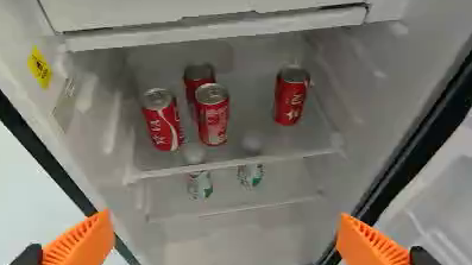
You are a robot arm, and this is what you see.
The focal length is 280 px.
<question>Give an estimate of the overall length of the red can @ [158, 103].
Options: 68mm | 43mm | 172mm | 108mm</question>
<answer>108mm</answer>
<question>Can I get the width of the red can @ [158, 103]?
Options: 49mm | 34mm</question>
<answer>49mm</answer>
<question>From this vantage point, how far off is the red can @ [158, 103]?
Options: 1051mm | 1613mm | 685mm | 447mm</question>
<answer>447mm</answer>
